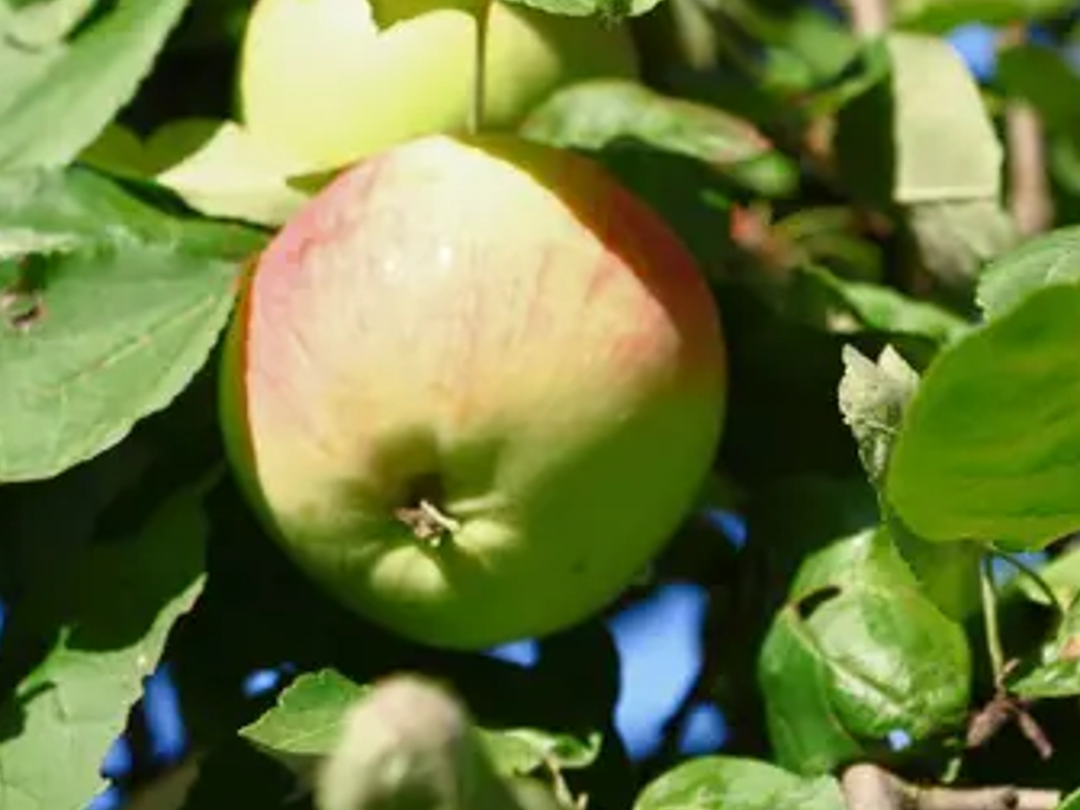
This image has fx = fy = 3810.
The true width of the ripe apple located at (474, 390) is 0.07 m.
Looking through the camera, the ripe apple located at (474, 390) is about 0.51 m away.
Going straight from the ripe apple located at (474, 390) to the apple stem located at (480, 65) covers 0.06 m.
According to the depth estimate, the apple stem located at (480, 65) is 0.54 m from the camera.
